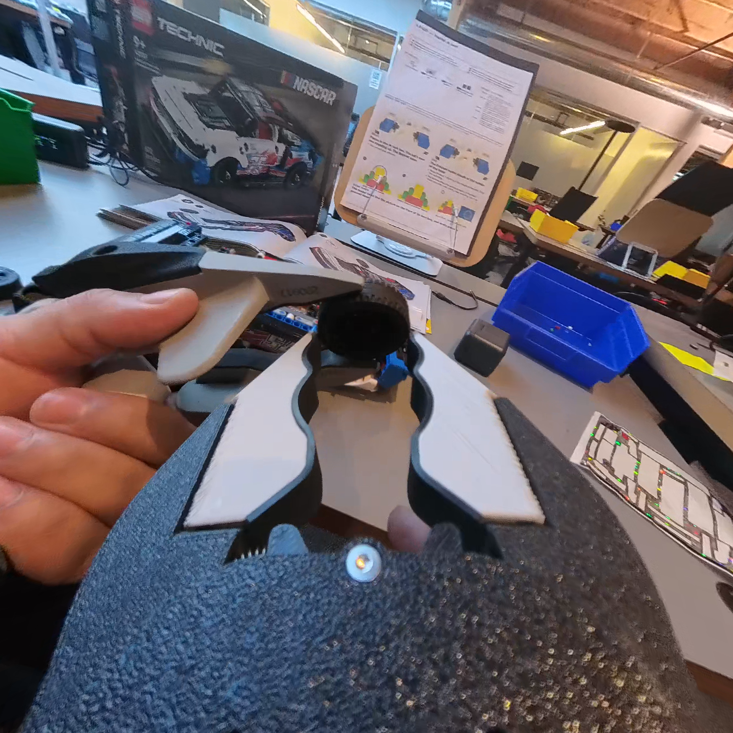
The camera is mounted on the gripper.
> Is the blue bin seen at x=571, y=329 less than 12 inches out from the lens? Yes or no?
no
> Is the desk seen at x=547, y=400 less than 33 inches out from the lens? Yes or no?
yes
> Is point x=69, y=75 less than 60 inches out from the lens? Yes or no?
no
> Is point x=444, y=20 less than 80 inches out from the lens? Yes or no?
no
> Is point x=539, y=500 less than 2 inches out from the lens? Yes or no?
no
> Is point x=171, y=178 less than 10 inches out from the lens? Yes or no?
no
